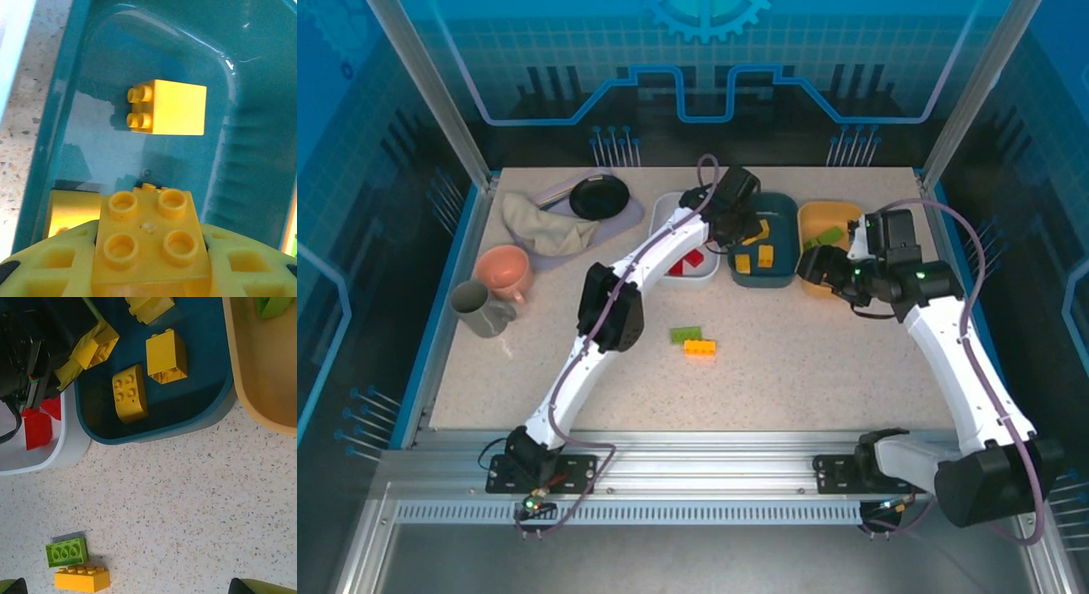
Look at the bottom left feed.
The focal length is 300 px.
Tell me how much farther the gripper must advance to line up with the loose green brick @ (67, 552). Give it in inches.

9.4 inches.

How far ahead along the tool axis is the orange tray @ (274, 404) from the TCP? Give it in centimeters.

20.2 centimeters.

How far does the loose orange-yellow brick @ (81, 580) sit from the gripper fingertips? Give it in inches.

10.7 inches.

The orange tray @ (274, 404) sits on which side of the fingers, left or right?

Right.

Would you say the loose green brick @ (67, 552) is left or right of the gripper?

Left.

